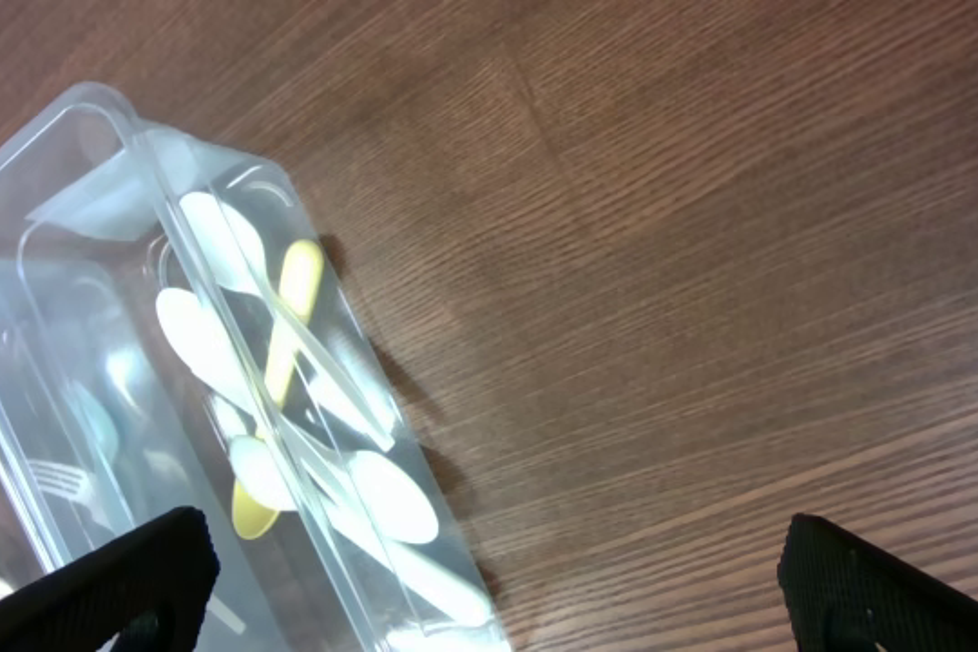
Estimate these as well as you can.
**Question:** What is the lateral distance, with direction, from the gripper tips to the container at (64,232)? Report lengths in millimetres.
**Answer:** Left by 219 mm.

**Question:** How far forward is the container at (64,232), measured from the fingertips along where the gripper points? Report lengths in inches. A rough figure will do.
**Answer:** 8 in.

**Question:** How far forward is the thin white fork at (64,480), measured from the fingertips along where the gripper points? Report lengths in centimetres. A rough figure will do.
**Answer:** 23 cm.

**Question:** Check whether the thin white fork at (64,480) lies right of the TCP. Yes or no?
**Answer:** No.

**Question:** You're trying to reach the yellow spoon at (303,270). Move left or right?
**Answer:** Left.

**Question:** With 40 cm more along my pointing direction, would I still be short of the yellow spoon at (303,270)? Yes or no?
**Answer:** No.

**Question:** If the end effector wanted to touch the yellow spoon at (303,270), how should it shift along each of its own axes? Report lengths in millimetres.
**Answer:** Left by 95 mm, down by 24 mm, forward by 198 mm.

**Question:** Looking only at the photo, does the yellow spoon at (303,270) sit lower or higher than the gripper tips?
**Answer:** Higher.

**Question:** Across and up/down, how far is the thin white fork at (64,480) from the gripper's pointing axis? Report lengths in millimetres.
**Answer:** Left by 282 mm, down by 178 mm.

